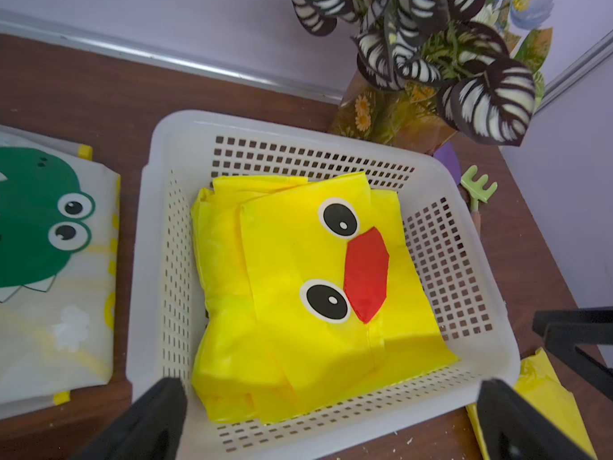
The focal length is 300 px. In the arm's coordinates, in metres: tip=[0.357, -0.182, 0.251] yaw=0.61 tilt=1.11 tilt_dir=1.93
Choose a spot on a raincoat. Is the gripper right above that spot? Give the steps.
Raincoat: pixel (284, 247)
Spot straight below the gripper: (226, 408)
Error right in the image ~ 0.033 m
Error up in the image ~ 0.138 m
Image right, in the arm's axes = (cos(yaw), sin(yaw)) = (cos(0.61), sin(0.61)) = (0.820, 0.573)
Image up, in the arm's axes = (-sin(yaw), cos(yaw)) = (-0.573, 0.820)
Move = error right * image right + error up * image up = 0.033 * (0.820, 0.573) + 0.138 * (-0.573, 0.820) = (-0.052, 0.132) m
New position = tip + move = (0.357, -0.182) + (-0.052, 0.132) = (0.305, -0.050) m
Length of the move = sqrt((-0.052)**2 + 0.132**2) = 0.142 m
Lined up (within 0.02 m)? 0.142 >= 0.02, so no
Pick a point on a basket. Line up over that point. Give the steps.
Basket: pixel (142, 247)
Spot straight below the gripper: (226, 408)
Error right in the image ~ -0.083 m
Error up in the image ~ 0.085 m
Image right, in the arm's axes = (cos(yaw), sin(yaw)) = (cos(0.61), sin(0.61)) = (0.820, 0.573)
Image up, in the arm's axes = (-sin(yaw), cos(yaw)) = (-0.573, 0.820)
Move = error right * image right + error up * image up = -0.083 * (0.820, 0.573) + 0.085 * (-0.573, 0.820) = (-0.117, 0.022) m
New position = tip + move = (0.357, -0.182) + (-0.117, 0.022) = (0.240, -0.160) m
Length of the move = sqrt((-0.117)**2 + 0.022**2) = 0.119 m
Lined up before moving (within 0.02 m)? 0.119 >= 0.02, so no
